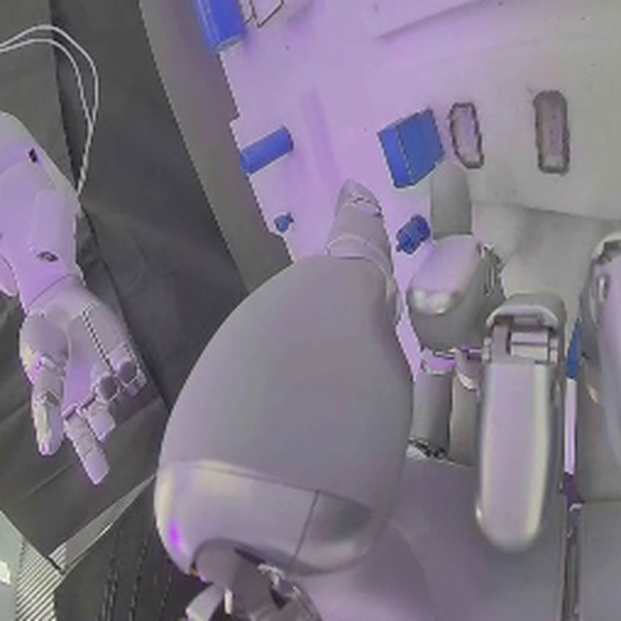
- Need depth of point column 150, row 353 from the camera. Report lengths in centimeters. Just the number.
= 127.9
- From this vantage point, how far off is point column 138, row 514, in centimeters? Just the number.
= 108.9
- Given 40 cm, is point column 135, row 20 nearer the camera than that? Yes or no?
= No
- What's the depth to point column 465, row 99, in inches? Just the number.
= 4.2
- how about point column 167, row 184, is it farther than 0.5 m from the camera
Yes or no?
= Yes
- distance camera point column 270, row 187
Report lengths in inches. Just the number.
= 12.1
